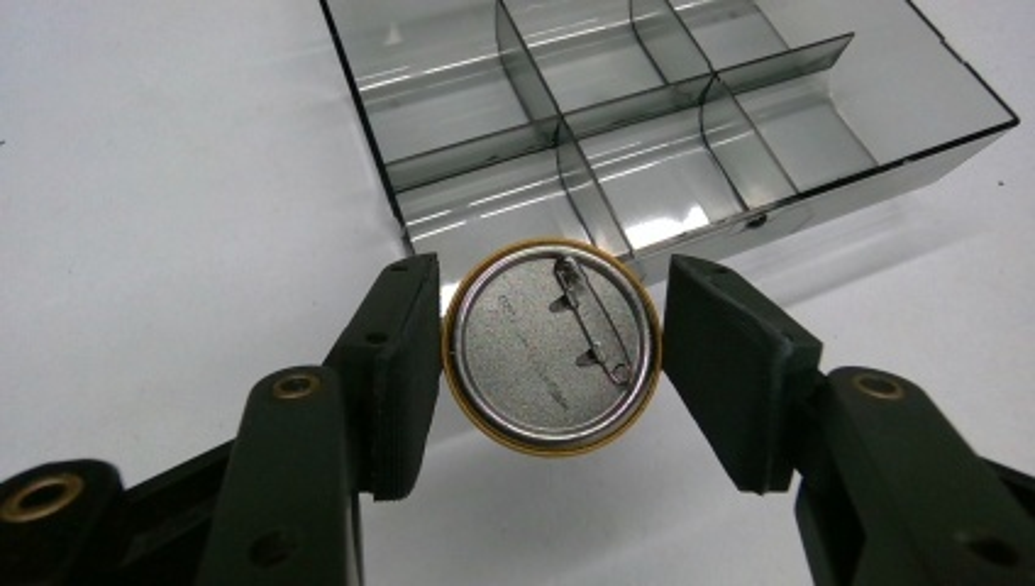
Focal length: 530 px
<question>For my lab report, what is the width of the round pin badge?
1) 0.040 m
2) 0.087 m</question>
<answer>1</answer>
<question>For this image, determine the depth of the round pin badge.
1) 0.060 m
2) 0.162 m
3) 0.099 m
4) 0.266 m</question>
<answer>3</answer>
